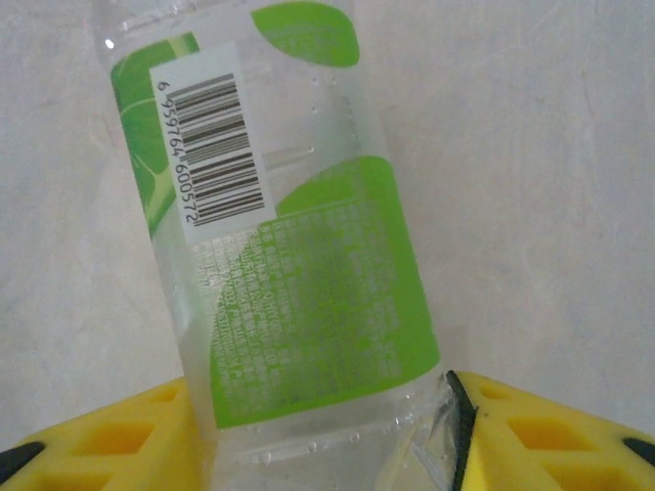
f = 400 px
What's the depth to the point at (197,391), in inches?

2.8 in

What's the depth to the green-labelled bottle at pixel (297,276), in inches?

2.7 in

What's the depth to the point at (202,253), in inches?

2.8 in

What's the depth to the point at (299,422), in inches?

2.6 in

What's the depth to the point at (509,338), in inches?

4.7 in

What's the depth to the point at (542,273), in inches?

4.7 in

